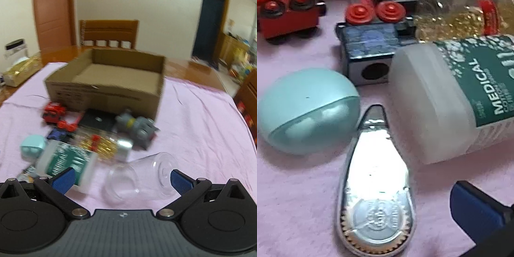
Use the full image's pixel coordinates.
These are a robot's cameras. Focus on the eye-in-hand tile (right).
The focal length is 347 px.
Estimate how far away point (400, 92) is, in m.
0.193
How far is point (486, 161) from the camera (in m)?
0.190
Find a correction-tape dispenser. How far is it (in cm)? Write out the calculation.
Location: (376, 189)
Opposite edges: (342, 177), (410, 187)
Span in pixels = sqrt((410 - 342)^2 + (187 - 177)^2) = 69 px
Actual span: about 3.6 cm
Depth = focal length * actual span / span in pixels = 347 * 3.6 / 69 = 18.1 cm
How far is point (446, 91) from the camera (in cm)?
16.6
